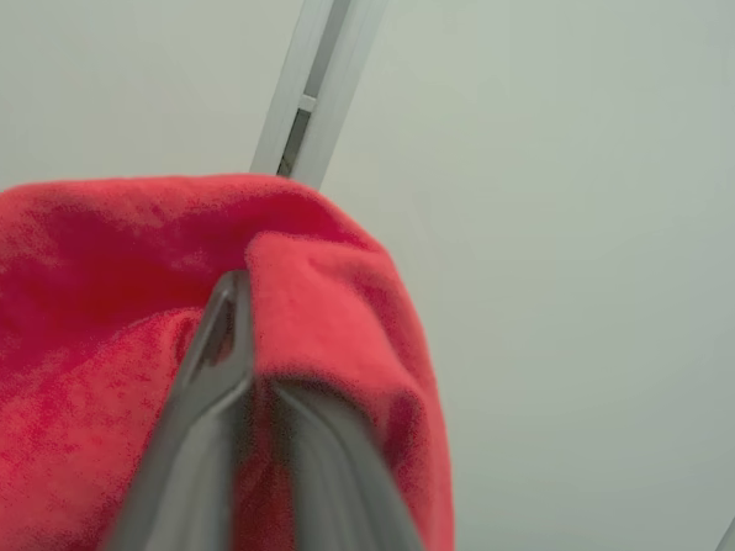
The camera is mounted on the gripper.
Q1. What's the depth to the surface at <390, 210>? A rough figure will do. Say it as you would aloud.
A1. Seventy-five centimetres.

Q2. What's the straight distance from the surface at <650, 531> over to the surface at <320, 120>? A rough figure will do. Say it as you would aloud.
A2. Eighty-eight centimetres.

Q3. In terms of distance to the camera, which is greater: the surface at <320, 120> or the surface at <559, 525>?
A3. The surface at <559, 525>.

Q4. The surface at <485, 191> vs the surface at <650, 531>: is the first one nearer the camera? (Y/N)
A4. Y.

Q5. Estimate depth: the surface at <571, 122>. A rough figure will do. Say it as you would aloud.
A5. Eighty centimetres.

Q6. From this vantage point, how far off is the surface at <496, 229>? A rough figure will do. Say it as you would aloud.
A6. Eighty-one centimetres.

